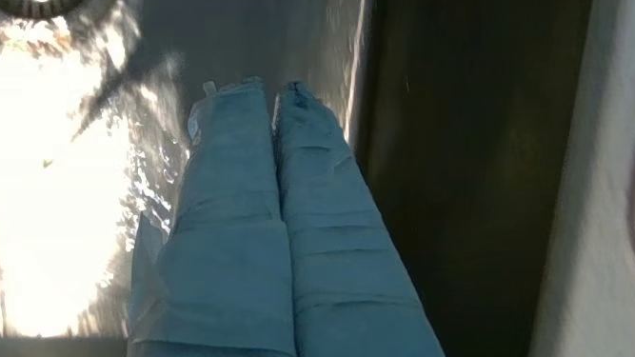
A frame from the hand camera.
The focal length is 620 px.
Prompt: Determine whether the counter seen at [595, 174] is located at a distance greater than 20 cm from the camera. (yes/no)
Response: Yes

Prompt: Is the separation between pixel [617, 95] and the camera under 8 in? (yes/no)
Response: No

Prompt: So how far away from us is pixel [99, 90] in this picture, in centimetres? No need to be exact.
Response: About 42 cm

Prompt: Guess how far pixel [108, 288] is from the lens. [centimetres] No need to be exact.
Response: About 44 cm

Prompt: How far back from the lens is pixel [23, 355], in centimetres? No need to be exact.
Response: About 41 cm

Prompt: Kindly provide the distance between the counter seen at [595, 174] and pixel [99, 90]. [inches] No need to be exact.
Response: About 12 in

